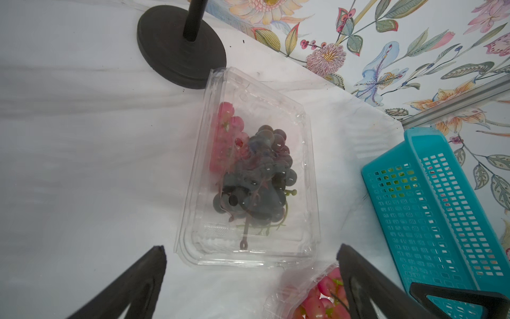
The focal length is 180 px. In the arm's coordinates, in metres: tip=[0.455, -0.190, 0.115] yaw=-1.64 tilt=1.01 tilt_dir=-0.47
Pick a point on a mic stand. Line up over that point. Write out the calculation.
Mic stand: pixel (179, 47)
Where the gripper would land: (198, 250)
Offset right in the image ≈ -0.055 m
Offset up in the image ≈ 0.208 m
Image right, in the arm's axes = (cos(yaw), sin(yaw)) = (cos(-1.64), sin(-1.64)) = (-0.069, -0.998)
Image up, in the arm's axes = (-sin(yaw), cos(yaw)) = (0.998, -0.069)
Move = offset right × image right + offset up × image up = -0.055 × (-0.069, -0.998) + 0.208 × (0.998, -0.069) = (0.211, 0.041) m
New position = tip + move = (0.455, -0.190) + (0.211, 0.041) = (0.666, -0.149) m
Length of the move = √(0.211² + 0.041²) = 0.215 m
Lined up to begin with (within 0.02 m)? 0.215 ≥ 0.02, so no
